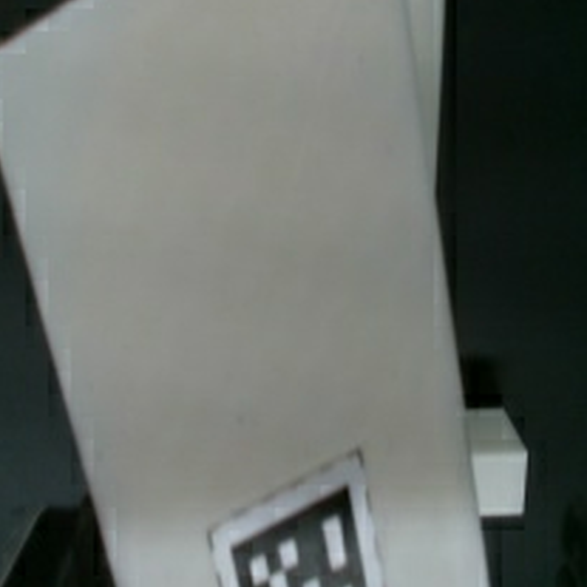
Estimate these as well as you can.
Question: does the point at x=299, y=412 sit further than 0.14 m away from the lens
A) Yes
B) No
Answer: B

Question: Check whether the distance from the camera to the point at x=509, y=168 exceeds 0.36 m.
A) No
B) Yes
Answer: A

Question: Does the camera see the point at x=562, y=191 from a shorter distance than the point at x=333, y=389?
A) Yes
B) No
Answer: B

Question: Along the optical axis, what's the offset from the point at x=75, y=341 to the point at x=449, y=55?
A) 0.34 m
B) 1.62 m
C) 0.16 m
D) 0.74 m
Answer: C

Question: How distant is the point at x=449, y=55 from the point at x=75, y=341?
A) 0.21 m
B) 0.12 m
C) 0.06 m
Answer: A

